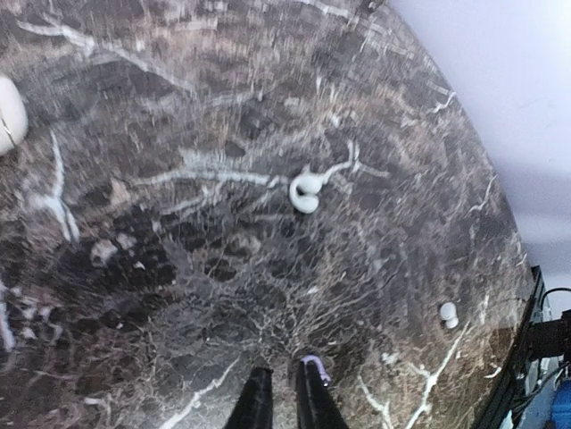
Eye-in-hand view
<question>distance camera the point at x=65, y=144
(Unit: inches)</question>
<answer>The point at x=65, y=144 sits about 6.0 inches away.</answer>
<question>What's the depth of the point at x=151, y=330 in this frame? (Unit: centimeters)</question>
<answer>Close to 14.9 centimeters.</answer>
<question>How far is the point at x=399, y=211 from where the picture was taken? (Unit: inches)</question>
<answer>It's 11.0 inches away.</answer>
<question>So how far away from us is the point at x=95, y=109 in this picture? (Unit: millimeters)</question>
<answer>168 millimeters from the camera.</answer>
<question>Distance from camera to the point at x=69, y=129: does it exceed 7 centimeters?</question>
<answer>Yes.</answer>
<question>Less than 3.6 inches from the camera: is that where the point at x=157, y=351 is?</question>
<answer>No.</answer>
